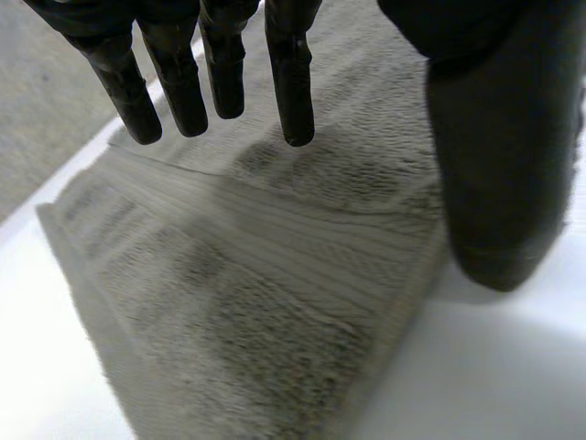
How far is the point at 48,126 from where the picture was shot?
543mm

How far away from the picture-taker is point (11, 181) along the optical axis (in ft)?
1.736

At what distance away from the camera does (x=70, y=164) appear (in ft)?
1.792

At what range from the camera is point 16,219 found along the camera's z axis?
50.3 cm

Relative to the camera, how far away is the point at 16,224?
481 mm

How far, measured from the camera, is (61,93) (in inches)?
21.39

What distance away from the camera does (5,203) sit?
20.90 inches
